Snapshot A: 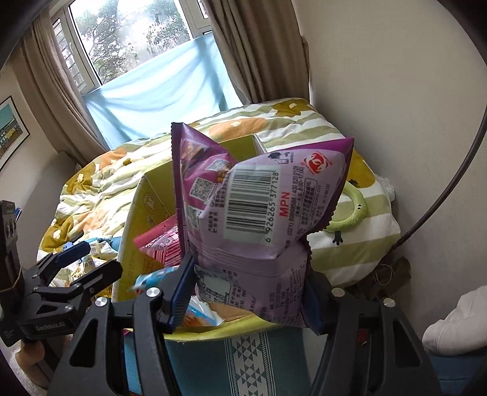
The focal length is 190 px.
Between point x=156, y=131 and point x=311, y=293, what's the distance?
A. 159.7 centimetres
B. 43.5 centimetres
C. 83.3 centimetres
A

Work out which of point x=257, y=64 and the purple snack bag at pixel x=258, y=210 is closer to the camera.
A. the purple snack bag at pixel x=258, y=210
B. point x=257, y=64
A

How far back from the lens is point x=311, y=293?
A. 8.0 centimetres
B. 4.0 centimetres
A

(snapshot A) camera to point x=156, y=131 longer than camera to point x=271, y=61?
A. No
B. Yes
B

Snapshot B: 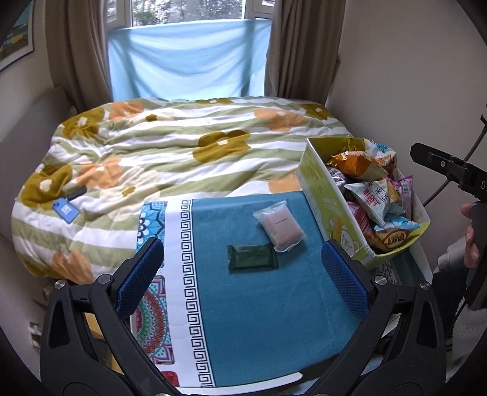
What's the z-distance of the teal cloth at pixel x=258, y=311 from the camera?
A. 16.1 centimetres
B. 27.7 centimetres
B

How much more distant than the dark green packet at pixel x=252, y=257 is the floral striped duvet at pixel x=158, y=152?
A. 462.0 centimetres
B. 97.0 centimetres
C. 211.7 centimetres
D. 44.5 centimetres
D

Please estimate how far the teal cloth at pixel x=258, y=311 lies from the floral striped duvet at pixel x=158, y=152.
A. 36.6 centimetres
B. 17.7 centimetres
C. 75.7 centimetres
C

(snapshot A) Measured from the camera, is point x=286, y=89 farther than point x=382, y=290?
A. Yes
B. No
A

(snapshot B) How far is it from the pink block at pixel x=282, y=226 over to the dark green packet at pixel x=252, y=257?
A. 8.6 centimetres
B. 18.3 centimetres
A

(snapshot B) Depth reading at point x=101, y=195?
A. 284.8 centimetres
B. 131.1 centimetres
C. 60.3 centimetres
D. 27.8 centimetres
C

